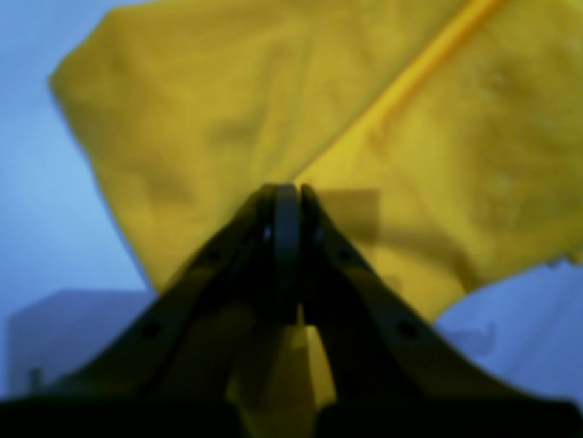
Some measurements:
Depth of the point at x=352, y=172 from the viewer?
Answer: 14.5 cm from the camera.
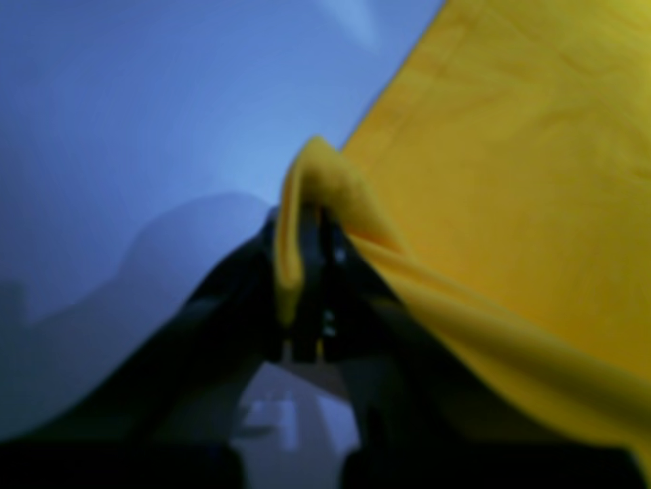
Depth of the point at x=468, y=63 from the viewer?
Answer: 23.4 cm from the camera.
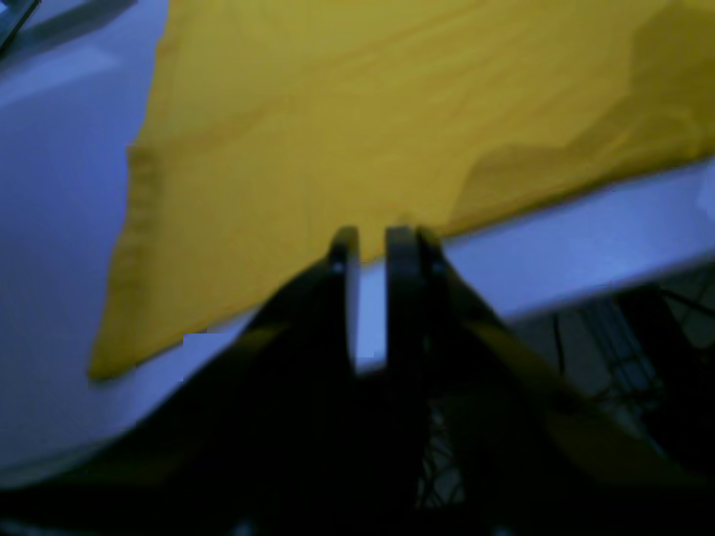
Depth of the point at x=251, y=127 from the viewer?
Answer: 26.8 cm from the camera.
